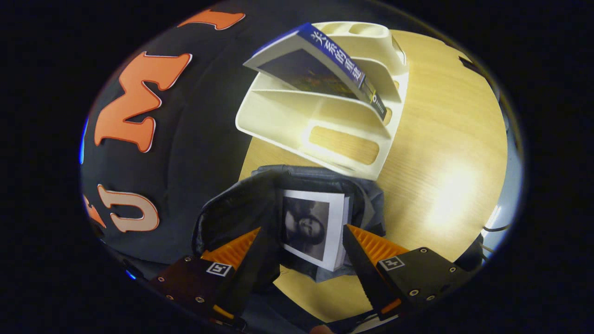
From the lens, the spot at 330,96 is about 160 mm away.
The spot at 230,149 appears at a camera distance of 521 mm.
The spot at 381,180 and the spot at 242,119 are 286 mm apart.
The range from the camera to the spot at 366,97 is 173 mm.
